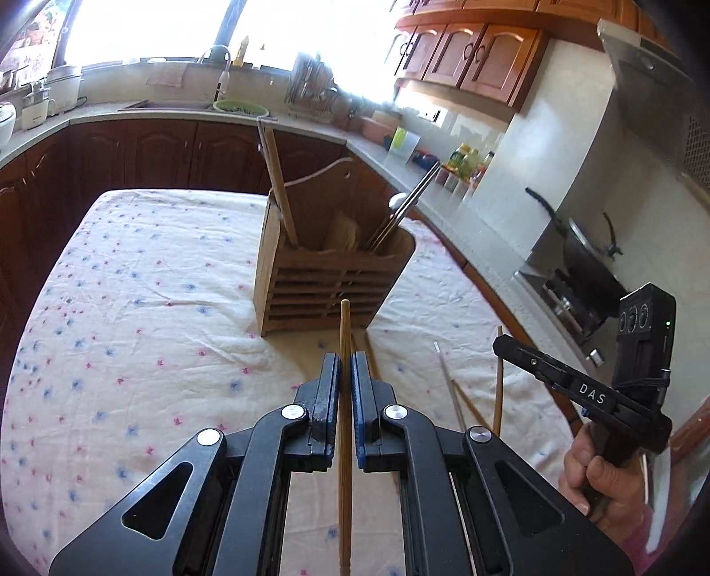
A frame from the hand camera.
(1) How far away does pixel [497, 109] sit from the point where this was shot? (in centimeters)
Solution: 83.2 cm.
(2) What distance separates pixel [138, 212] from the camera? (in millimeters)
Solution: 361 mm.
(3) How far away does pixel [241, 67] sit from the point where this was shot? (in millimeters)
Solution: 1128 mm.
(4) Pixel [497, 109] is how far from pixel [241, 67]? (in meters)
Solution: 1.397 m.
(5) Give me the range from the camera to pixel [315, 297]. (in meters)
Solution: 0.277 m.
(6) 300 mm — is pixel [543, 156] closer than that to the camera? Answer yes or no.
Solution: No.
